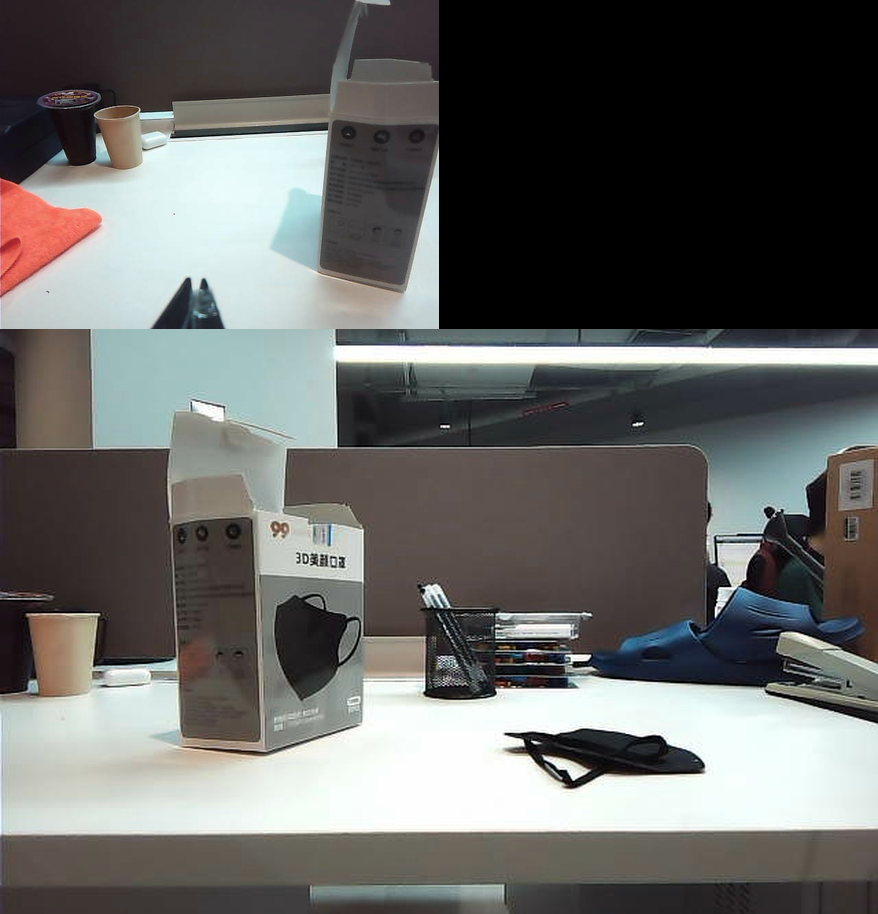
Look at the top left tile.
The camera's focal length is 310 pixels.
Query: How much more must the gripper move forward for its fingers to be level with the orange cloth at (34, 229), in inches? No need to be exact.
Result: roughly 9 inches
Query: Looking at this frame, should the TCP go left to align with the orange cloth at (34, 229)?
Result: yes
